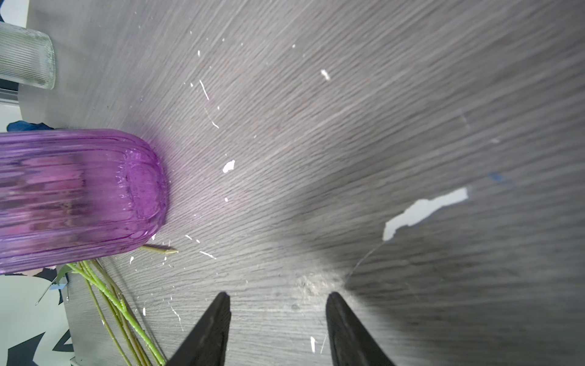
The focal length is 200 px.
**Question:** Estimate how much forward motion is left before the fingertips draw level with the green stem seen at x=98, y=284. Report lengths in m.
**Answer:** 0.129

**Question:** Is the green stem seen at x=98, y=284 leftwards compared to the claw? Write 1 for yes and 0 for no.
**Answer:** 1

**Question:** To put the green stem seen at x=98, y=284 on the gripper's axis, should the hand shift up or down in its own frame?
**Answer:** down

